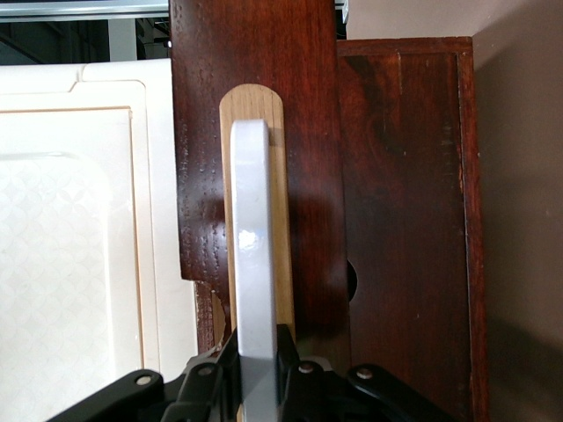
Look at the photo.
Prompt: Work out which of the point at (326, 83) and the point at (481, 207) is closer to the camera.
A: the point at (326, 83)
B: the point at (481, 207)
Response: A

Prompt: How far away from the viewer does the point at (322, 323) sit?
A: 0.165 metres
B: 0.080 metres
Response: A

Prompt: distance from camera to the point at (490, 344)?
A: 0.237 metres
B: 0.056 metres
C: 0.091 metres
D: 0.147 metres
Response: A

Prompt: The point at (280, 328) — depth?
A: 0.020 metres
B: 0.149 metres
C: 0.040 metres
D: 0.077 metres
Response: B

